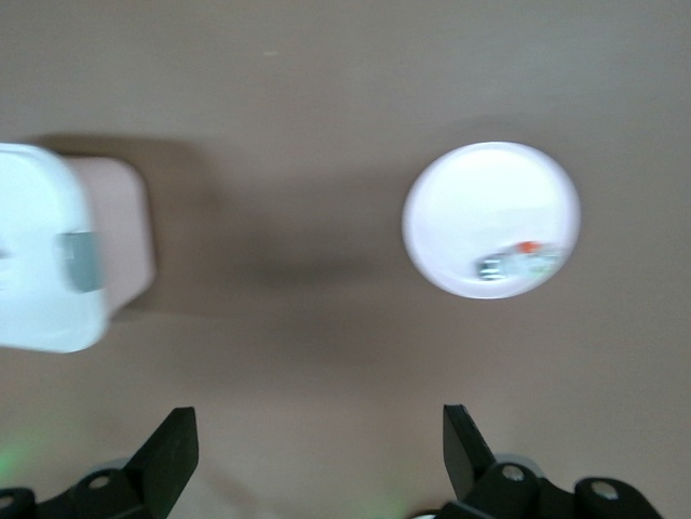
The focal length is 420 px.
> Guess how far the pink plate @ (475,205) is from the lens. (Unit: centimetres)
49.0 cm, roughly.
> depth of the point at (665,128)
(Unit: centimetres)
Close to 43.2 cm.
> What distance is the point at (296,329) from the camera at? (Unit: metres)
0.593 m or so.
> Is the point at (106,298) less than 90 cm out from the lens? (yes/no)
yes
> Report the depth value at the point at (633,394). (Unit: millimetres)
Maybe 525 mm.
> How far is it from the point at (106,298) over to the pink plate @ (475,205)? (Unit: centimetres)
The distance is about 44.6 cm.
